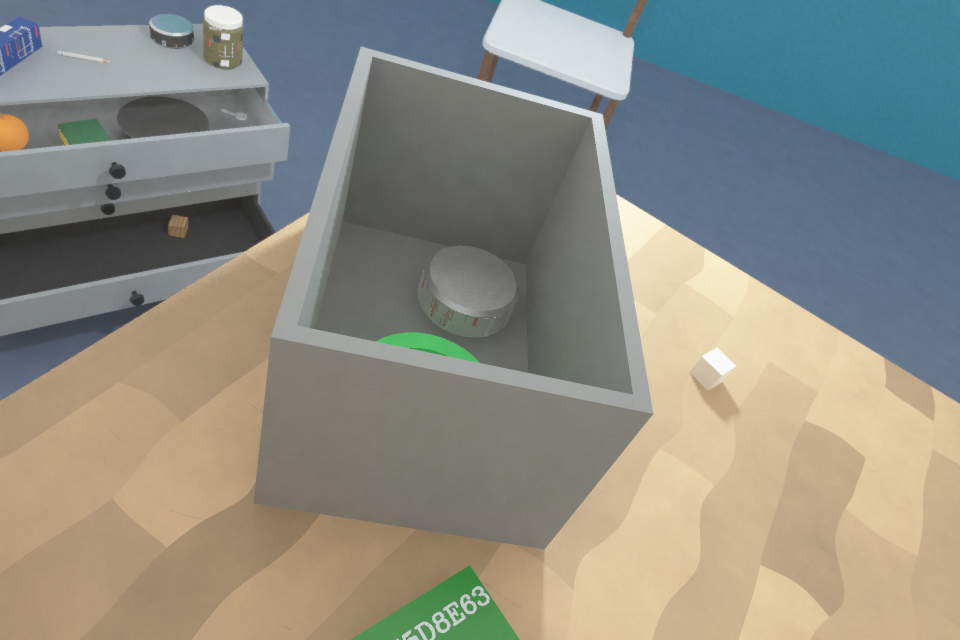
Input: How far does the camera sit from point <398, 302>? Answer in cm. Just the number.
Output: 60.8
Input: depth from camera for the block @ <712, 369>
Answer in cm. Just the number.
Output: 63.6
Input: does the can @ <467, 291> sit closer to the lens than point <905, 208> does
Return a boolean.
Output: True
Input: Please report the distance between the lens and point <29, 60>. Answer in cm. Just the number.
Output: 132.5
